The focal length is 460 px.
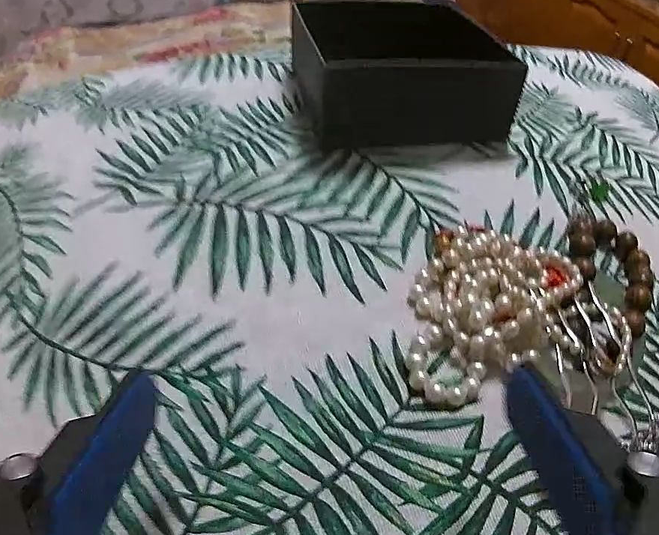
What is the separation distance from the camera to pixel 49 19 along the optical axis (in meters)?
1.587

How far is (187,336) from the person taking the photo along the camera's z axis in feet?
0.586

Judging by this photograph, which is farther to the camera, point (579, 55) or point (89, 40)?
point (89, 40)

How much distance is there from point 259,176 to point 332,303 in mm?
93

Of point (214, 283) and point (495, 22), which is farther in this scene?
point (495, 22)

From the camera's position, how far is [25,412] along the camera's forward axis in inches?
5.81

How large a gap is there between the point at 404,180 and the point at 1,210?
0.239m

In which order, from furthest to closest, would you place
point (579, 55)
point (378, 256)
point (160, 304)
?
1. point (579, 55)
2. point (378, 256)
3. point (160, 304)

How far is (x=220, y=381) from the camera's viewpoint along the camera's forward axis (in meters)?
0.166

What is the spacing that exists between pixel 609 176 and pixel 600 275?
0.345 feet

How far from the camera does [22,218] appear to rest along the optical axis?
0.719ft

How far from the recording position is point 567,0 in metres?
1.318

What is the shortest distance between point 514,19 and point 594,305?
1.940m

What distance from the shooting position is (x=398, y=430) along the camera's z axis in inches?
6.17

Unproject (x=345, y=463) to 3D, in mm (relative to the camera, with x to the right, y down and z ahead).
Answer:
(6, 67, 148)

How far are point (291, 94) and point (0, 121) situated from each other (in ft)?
0.798

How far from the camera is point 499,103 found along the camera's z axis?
0.837 feet

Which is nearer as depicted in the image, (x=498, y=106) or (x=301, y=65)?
(x=498, y=106)

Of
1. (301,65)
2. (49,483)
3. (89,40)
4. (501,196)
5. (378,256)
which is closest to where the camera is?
(49,483)

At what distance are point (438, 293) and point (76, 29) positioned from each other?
1.441 metres

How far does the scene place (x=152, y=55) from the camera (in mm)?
1053

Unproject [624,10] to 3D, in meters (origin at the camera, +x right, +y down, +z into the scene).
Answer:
(0.956, -0.813, 1.089)

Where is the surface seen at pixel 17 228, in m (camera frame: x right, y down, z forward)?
(-0.173, -0.019, 0.213)
